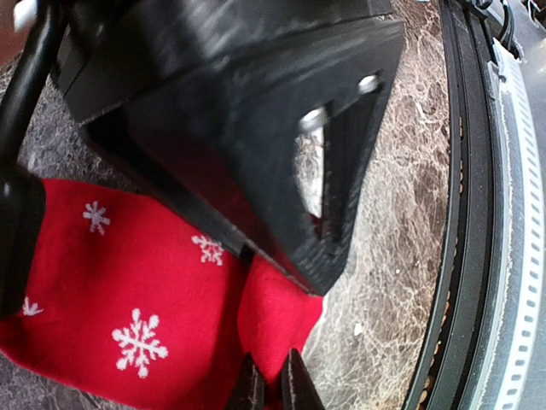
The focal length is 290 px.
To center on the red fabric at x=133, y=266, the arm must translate left.
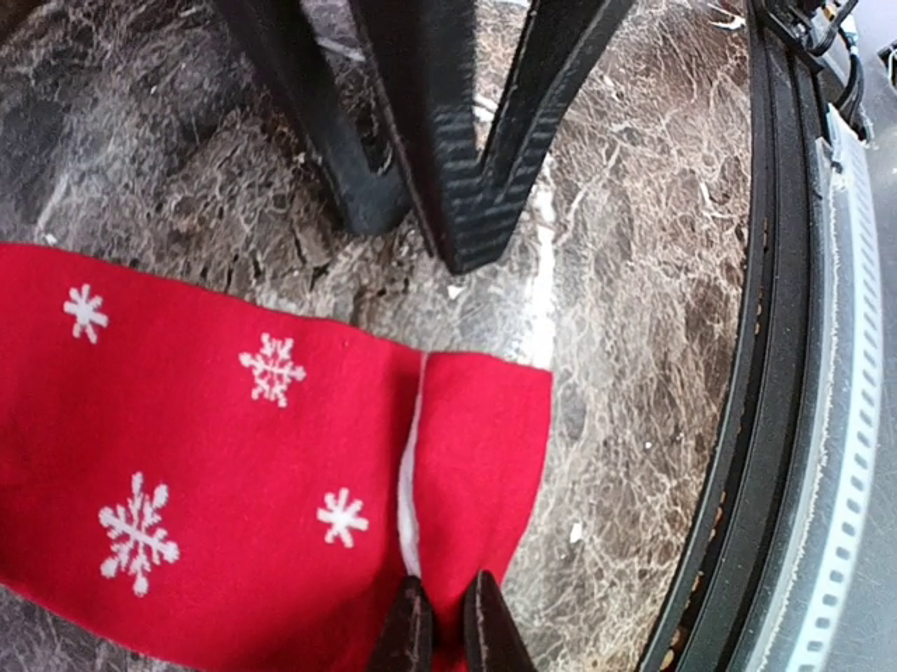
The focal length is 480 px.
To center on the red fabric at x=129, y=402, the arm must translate left.
